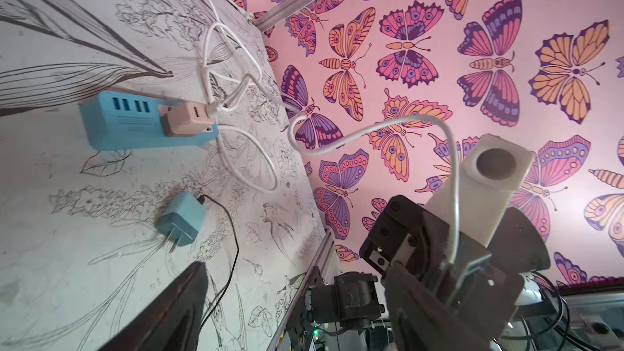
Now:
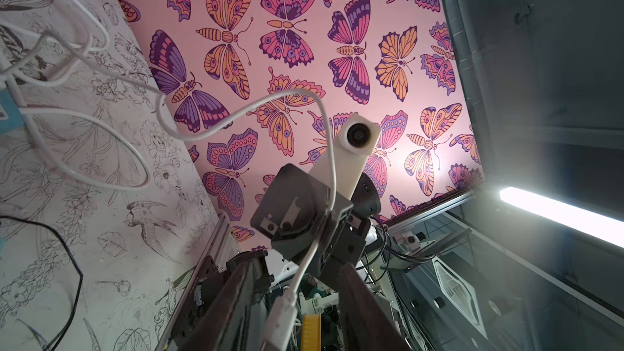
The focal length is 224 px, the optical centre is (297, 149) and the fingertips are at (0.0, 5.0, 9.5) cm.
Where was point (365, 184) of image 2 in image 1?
[519, 227]
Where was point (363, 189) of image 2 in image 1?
[516, 232]
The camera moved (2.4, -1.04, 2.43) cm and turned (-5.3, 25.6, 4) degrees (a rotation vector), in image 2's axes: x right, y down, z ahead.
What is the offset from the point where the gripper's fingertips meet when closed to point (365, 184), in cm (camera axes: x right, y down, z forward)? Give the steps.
Same point in image 1: (519, 227)
Lens distortion: small, but non-square pixels can throw off triangulation
Depth by eye ≈ 29.2 cm
Right of the camera ≈ 8.9 cm
Down from the camera ≈ 4.4 cm
From the fingertips = (right, down, depth) - fingertips = (8.9, 4.4, 29.2) - (0.0, 5.0, 9.5) = (8.9, -0.6, 19.7) cm
Between the fingers? no
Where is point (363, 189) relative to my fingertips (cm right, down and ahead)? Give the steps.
Same point in image 1: (516, 232)
Lens distortion: small, but non-square pixels can throw off triangulation
Depth by eye ≈ 29.0 cm
Right of the camera ≈ 8.5 cm
Down from the camera ≈ 4.9 cm
From the fingertips = (right, down, depth) - fingertips = (8.5, 4.9, 29.0) - (0.0, 5.0, 9.5) = (8.5, -0.1, 19.5) cm
Between the fingers? no
